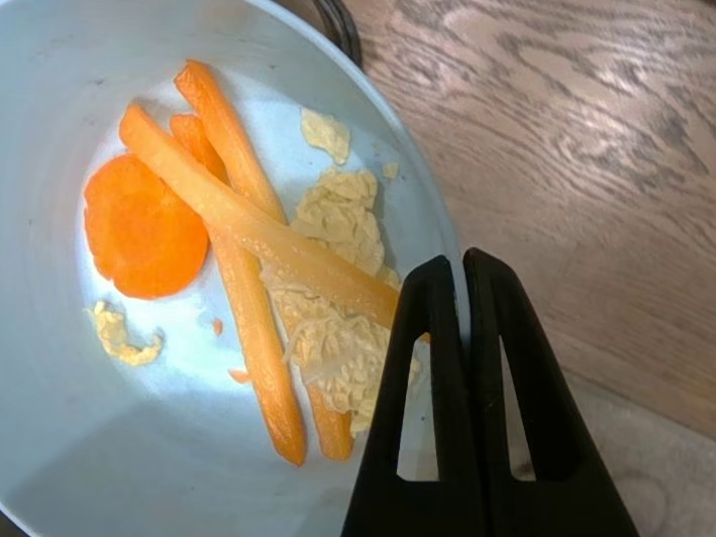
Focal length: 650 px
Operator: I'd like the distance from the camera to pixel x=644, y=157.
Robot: approx. 0.718 m
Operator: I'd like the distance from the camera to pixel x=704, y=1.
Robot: approx. 0.682 m
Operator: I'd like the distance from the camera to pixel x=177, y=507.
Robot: approx. 0.154 m
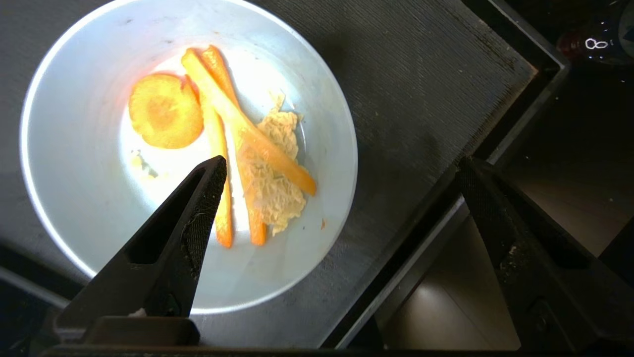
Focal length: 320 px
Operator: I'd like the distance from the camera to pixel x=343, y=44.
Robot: approx. 0.162 m
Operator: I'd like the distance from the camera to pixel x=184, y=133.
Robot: approx. 0.161 m
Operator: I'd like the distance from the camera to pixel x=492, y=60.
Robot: approx. 0.168 m
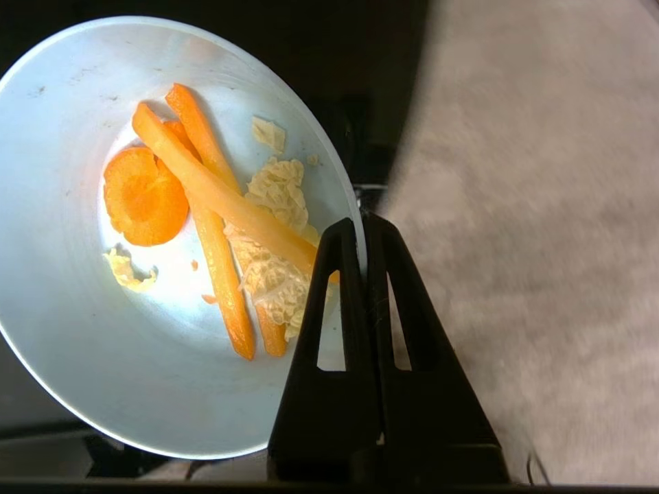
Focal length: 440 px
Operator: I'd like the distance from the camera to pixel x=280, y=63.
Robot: approx. 0.279 m
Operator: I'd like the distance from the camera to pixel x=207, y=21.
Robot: approx. 0.276 m
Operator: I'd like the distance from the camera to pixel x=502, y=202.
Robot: approx. 0.739 m
